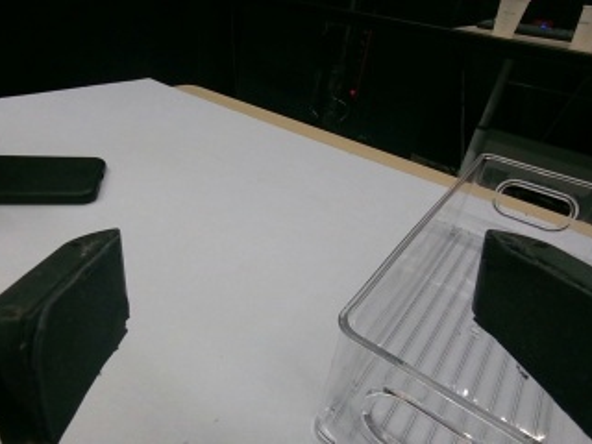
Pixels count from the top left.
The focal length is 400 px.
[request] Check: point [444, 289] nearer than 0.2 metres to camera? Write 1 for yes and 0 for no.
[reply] 0
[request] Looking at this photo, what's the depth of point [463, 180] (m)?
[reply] 0.287 metres
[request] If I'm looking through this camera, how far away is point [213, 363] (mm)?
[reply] 217 millimetres
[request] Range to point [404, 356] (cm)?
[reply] 24.2 centimetres
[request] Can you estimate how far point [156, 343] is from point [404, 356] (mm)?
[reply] 144 millimetres
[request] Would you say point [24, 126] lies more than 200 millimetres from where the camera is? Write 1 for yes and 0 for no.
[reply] 1
